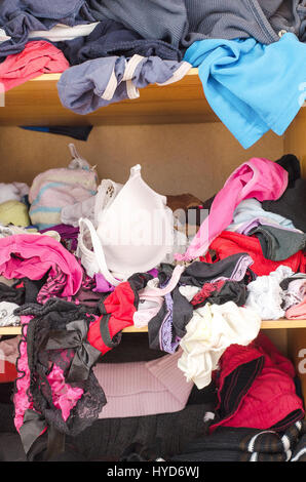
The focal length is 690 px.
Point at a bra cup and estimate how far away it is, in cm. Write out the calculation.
Position in the image: (136, 228)
Opposite edges: (129, 275), (140, 166)
Apparent size = √((140 − 129)² + (275 − 166)²) = 110 px
Real size ≈ 19.3 cm
Depth = focal length × real size ÷ apparent size = 690 × 19.3 ÷ 110 = 121.1 cm
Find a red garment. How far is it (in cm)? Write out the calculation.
Position in the image: (113, 318)
Opposite edges: (97, 349), (130, 286)
Apparent size = √((130 − 97)² + (349 − 286)²) = 71 px
Real size ≈ 11.4 cm
Depth = focal length × real size ÷ apparent size = 690 × 11.4 ÷ 71 = 110.8 cm
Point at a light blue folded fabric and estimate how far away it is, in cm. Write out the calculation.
Position in the image: (114, 80)
Opposite edges: (59, 92), (189, 64)
Apparent size = √((189 − 59)² + (92 − 64)²) = 133 px
Real size ≈ 20.6 cm
Depth = focal length × real size ÷ apparent size = 690 × 20.6 ÷ 133 = 106.9 cm
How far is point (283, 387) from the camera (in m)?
1.323
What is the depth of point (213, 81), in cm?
108.5
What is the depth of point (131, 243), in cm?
121.9
